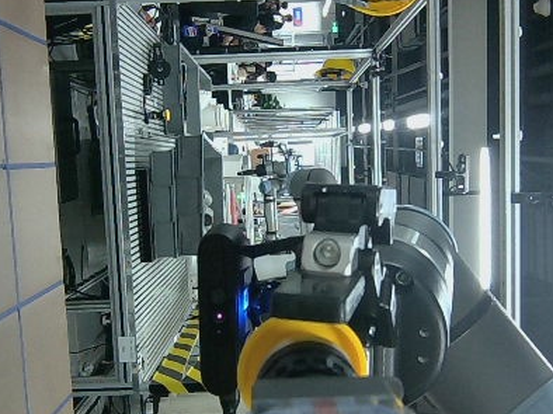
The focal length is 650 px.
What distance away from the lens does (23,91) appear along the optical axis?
1.165 m

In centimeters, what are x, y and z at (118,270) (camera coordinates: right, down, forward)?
(-45.5, 18.2, 186.8)

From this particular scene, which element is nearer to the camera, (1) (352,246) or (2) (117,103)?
(1) (352,246)

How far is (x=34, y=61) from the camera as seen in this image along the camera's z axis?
48.26 inches

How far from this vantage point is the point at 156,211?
6.831 ft

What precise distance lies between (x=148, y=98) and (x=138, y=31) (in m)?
0.221

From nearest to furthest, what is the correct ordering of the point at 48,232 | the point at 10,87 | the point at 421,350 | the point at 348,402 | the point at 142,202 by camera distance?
the point at 348,402
the point at 421,350
the point at 10,87
the point at 48,232
the point at 142,202

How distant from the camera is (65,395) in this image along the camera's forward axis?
131.3 cm

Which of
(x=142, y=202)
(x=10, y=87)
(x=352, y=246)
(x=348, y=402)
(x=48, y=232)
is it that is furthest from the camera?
(x=142, y=202)

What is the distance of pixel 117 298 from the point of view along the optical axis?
1.881 meters

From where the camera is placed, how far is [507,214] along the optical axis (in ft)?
4.439

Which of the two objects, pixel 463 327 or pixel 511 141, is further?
pixel 511 141

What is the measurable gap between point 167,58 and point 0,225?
4.826 feet

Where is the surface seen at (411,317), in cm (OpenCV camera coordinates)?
(6.1, 5.0, 29.3)

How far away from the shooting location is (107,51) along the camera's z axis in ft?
6.035

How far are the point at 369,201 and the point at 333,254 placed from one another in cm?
2.7

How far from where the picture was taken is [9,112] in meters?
1.098

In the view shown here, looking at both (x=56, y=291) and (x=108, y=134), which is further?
(x=108, y=134)

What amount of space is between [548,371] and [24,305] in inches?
37.25

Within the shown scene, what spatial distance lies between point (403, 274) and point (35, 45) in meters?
1.121

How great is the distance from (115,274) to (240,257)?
1.616 meters

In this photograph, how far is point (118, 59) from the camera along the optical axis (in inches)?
73.16

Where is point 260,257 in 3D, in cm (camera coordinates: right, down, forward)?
(-0.8, 2.5, 32.6)
